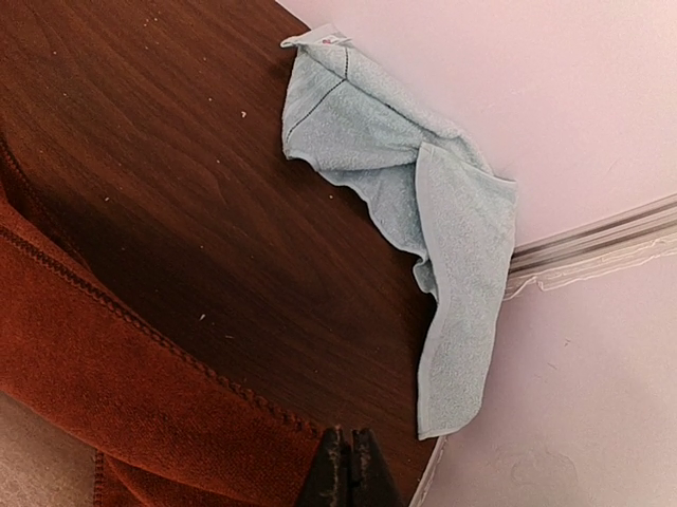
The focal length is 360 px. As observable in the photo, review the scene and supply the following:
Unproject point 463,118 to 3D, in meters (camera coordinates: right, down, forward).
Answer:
(0.135, -0.149, 0.369)

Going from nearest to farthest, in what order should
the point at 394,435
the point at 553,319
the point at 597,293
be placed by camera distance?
the point at 394,435
the point at 597,293
the point at 553,319

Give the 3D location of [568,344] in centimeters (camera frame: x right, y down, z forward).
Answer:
(25.0, 10.4, 33.6)

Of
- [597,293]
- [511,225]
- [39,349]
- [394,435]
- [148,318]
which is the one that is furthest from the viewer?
[511,225]

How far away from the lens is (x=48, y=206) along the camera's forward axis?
182mm

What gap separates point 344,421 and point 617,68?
40.1cm

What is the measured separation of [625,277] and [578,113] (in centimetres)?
19.1

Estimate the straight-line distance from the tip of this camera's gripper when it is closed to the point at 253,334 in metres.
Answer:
0.167

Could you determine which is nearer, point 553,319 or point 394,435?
point 394,435

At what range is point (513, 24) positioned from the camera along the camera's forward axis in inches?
10.34

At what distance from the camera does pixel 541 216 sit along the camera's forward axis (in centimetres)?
41.2

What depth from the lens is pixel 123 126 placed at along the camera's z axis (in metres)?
0.223

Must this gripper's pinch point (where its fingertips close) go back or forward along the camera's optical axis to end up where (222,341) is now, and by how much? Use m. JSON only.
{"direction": "forward", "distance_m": 0.139}

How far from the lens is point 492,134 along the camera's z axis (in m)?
0.365

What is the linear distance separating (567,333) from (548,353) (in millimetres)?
32

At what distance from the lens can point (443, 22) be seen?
0.294m

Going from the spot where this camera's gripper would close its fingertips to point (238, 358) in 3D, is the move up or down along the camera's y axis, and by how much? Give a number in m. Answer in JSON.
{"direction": "down", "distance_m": 0.020}

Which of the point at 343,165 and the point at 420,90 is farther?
the point at 420,90

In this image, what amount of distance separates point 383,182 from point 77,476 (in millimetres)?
350

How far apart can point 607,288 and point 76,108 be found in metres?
0.544

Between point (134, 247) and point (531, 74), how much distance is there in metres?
0.377

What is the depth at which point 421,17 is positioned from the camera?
0.985 feet

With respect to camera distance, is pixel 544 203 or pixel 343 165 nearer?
pixel 343 165

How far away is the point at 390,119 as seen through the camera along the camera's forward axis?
13.87 inches

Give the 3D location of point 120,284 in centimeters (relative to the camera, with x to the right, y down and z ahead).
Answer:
(-14.5, 2.2, 20.2)

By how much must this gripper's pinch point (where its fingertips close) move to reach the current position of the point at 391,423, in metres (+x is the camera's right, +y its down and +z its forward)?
(0.041, 0.096, 0.196)

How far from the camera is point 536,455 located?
276mm
